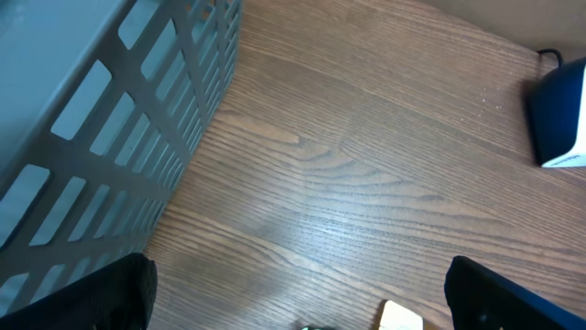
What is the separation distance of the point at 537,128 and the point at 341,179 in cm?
26.6

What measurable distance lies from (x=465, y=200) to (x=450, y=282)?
0.309 m

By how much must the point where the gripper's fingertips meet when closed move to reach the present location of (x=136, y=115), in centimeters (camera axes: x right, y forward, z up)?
(-7.1, 4.1, 5.7)

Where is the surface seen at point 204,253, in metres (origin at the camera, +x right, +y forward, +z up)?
(-0.092, 0.306, -0.090)

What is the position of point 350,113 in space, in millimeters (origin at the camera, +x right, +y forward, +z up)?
(69, 362, 64)

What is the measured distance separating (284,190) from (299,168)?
31 mm

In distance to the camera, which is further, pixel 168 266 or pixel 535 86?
pixel 535 86

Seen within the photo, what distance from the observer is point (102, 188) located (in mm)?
138

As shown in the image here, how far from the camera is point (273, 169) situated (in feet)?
1.095

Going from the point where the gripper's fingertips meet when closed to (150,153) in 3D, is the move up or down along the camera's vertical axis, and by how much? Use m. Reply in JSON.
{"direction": "up", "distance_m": 0.041}

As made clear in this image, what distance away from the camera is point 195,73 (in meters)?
0.190

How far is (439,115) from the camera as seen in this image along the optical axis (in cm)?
37.8

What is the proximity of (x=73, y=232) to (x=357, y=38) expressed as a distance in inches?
14.52

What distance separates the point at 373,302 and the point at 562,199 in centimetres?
28.5

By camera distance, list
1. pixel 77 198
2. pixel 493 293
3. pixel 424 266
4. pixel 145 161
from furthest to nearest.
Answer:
pixel 424 266 > pixel 145 161 > pixel 77 198 > pixel 493 293

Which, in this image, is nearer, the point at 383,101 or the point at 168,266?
the point at 168,266

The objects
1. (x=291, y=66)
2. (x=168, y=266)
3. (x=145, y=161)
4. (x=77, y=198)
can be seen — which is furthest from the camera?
(x=291, y=66)

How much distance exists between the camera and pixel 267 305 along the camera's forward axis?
30.4 centimetres

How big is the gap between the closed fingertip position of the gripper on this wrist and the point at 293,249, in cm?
23.0

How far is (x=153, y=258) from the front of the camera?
29.8 centimetres

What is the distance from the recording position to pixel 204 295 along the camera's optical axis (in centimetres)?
29.7

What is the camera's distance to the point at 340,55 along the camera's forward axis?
0.377m

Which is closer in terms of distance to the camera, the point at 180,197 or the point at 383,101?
the point at 180,197

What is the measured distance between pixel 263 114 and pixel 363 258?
19.8 cm

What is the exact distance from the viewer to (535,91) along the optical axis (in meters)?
0.380

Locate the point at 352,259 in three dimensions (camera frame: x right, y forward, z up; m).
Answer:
(0.065, 0.325, -0.103)

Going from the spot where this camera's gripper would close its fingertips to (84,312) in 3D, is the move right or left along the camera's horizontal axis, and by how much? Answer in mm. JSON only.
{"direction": "left", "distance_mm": 46}
